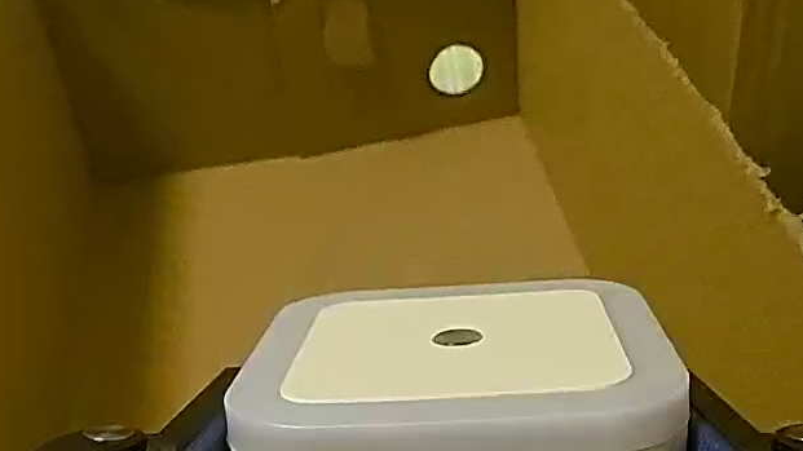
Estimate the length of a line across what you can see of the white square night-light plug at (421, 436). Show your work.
Real size ≈ 4.9 cm
Edges: (231, 447), (688, 423)
Size in pixels = √((688 − 231)² + (447 − 423)²) = 458 px
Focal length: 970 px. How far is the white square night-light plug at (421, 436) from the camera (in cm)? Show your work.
Distance = focal length × real size ÷ size in pixels = 970 × 4.9 ÷ 458 = 10.4 cm
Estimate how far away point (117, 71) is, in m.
0.399
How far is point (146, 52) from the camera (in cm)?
39.6
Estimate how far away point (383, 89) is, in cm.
43.3
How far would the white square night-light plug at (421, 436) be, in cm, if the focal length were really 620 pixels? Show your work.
Distance = focal length × real size ÷ size in pixels = 620 × 4.9 ÷ 458 = 6.6 cm
